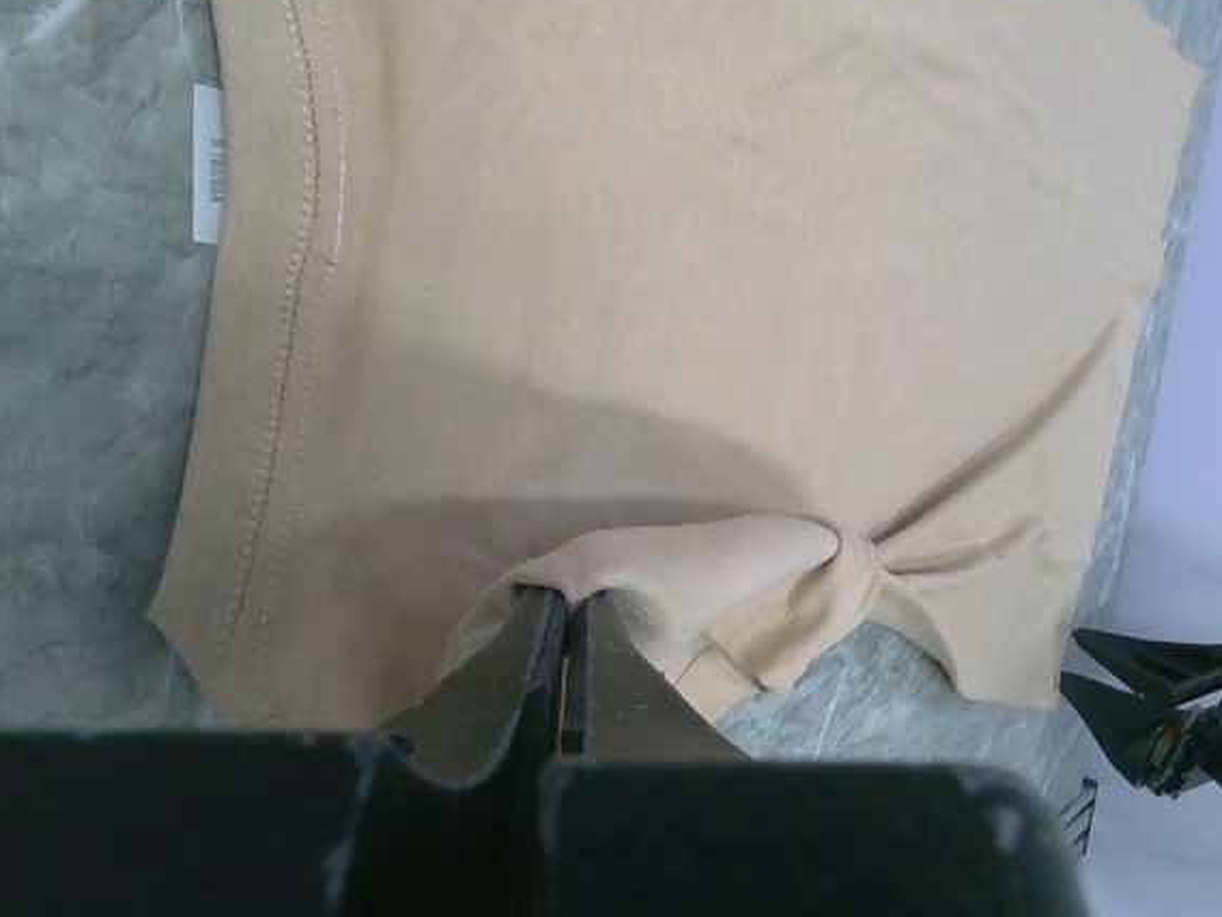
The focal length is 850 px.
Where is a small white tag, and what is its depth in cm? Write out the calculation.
Location: (209, 143)
Edges: (208, 87), (208, 242)
Span in the image = 242 − 87 = 155 px
Actual span ≈ 3.0 cm
Depth = focal length × actual span ÷ span in the image = 850 × 3.0 ÷ 155 = 16.5 cm
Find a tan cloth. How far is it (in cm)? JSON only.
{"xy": [597, 248], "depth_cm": 24.2}
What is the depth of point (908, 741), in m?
0.459
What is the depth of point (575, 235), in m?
0.236
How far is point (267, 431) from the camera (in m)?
0.186
